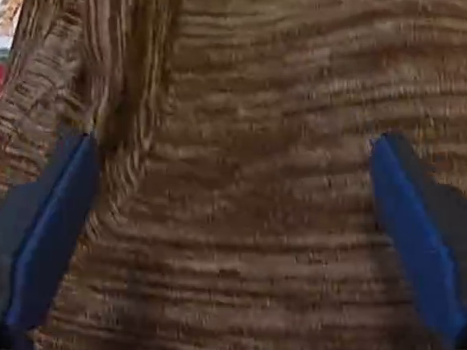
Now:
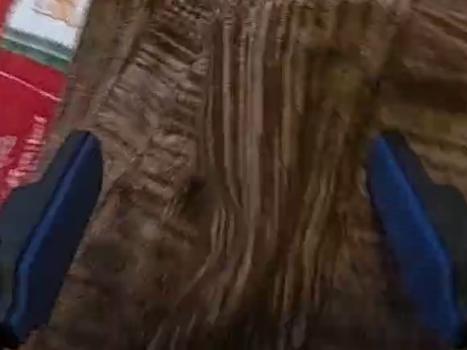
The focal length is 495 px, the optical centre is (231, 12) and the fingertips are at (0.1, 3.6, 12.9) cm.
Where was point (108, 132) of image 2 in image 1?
[34, 73]
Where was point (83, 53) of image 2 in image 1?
[17, 41]
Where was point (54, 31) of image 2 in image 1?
out of view
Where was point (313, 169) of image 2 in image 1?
[147, 42]
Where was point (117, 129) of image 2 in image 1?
[40, 70]
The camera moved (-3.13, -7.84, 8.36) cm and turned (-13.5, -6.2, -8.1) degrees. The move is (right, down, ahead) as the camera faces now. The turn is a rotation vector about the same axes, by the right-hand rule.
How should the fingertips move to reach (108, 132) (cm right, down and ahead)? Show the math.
Same point in image 1: (34, 73)
Lens distortion: large, but it mostly cancels out here
Corrected for the turn = (34, 73) rotated by (13.5, 6.2, 8.1) degrees = (95, -68)
Shift in y = -68 − 132 = -200 px
Pixels from centre = -68 − 12 = -80 px
Depth = (focal length × move down − pixels from centre × move ahead) / shift = (495 × (-7.84) − (-80) × 8.36) / (-200) = (-3880.8 − (-668.8)) / (-200) = -3212 / (-200) = 16.1 cm
Right of the camera ≈ -4.2 cm
Down from the camera ≈ 4.1 cm
Offset = (right, down, depth) − fingertips = (-4.2, 4.1, 16.1) − (0.1, 3.6, 12.9) = (-4.3, 0.5, 3.2) cm
Between the fingers? no
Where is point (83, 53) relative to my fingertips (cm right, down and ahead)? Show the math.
Same point in image 1: (17, 41)
Lens distortion: large, but it mostly cancels out here
Corrected for the turn = (17, 41) rotated by (13.5, 6.2, 8.1) degrees = (81, -102)
Shift in y = -102 − 53 = -155 px
Pixels from centre = -102 − 12 = -114 px
Depth = (focal length × move down − pixels from centre × move ahead) / shift = (495 × (-7.84) − (-114) × 8.36) / (-155) = (-3880.8 − (-953.04)) / (-155) = -2927.76 / (-155) = 18.9 cm
Right of the camera ≈ -5.8 cm
Down from the camera ≈ 1.6 cm
Offset = (right, down, depth) − fingertips = (-5.8, 1.6, 18.9) − (0.1, 3.6, 12.9) = (-5.9, -2.0, 6.0) cm
Between the fingers? no
